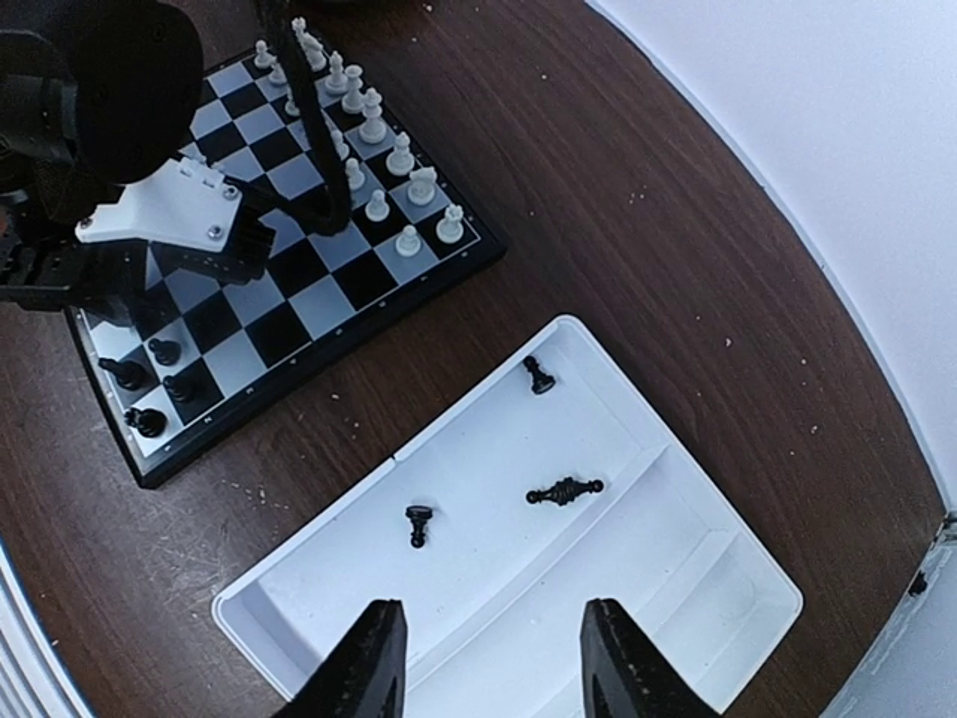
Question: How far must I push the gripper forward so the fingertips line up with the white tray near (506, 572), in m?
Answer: roughly 0.149 metres

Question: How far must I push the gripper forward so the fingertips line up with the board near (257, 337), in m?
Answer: roughly 0.203 metres

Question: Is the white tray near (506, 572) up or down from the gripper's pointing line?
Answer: down

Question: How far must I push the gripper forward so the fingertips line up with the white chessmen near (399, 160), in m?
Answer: roughly 0.289 metres

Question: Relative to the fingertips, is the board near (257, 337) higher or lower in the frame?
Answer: higher

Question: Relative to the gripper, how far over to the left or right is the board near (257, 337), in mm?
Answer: left 140 millimetres

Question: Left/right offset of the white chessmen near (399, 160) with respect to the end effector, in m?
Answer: left 0.061 metres

